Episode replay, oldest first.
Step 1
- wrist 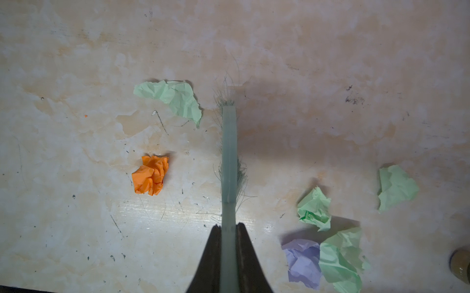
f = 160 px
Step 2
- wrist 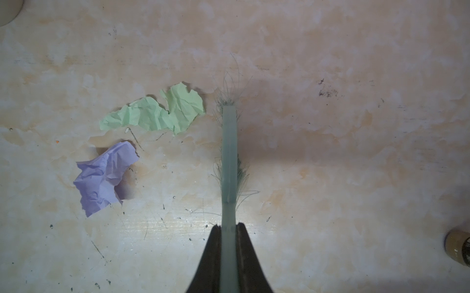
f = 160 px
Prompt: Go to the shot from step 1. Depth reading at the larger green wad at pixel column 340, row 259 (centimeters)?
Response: 18.9

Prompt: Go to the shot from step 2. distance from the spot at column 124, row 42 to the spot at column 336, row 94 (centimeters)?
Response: 29.0

